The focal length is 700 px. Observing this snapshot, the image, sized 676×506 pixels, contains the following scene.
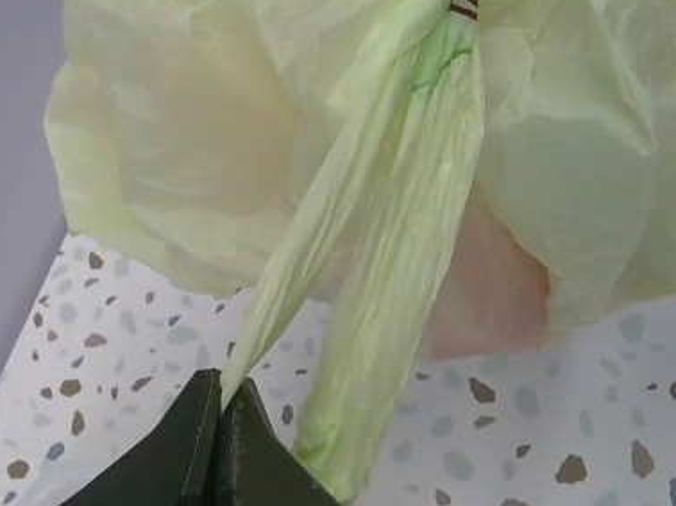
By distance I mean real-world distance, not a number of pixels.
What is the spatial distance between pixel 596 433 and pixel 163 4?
364 millimetres

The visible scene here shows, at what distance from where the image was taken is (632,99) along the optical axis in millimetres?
167

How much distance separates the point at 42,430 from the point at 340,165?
1.502 ft

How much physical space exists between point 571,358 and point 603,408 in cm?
3.6

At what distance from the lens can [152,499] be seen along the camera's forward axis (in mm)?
79

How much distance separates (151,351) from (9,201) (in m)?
0.168

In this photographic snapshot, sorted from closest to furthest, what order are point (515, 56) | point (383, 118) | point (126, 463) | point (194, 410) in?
1. point (126, 463)
2. point (194, 410)
3. point (383, 118)
4. point (515, 56)

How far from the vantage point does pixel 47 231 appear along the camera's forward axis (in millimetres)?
578

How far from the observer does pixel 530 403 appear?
445 mm

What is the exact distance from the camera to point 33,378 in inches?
20.78

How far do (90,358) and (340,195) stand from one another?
1.462ft

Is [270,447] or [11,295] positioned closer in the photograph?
[270,447]

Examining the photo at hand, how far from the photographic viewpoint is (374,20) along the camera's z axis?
147mm

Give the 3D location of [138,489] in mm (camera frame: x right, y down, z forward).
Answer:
(-24, 29, 83)

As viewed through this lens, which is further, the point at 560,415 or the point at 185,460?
the point at 560,415

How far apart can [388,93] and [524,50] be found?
46 mm

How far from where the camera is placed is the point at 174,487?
3.29 inches

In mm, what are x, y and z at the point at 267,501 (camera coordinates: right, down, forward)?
(-8, 29, 81)

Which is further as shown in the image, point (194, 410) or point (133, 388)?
point (133, 388)

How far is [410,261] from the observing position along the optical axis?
0.459 ft

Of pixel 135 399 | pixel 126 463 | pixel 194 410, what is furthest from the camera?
pixel 135 399

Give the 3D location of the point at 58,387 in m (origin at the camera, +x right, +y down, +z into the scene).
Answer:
(-0.218, 0.104, 0.520)

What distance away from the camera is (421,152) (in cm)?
14.4
